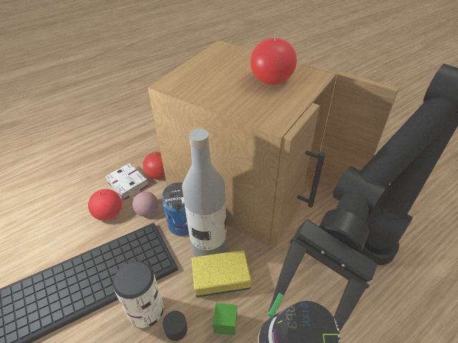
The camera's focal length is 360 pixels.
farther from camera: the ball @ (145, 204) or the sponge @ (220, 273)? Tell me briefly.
The ball.

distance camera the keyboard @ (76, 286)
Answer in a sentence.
I'd estimate 67.8 centimetres.

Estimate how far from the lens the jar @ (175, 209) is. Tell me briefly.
Maybe 71.3 centimetres.

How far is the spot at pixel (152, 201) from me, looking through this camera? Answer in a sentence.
Its depth is about 78.8 centimetres.

